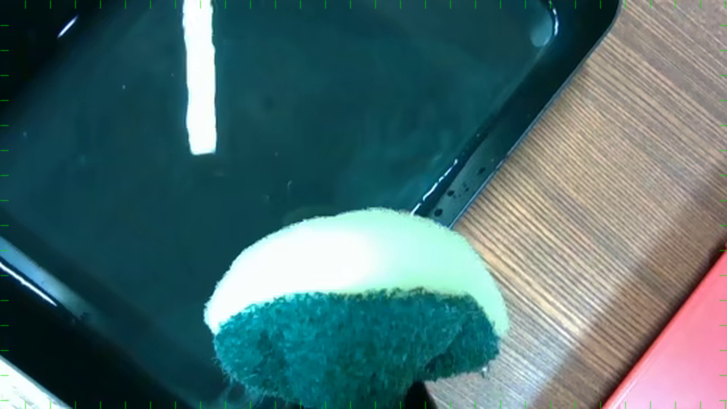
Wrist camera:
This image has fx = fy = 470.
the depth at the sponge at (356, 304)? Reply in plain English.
The z-distance from the camera to the sponge at (356, 304) is 6.1 cm.
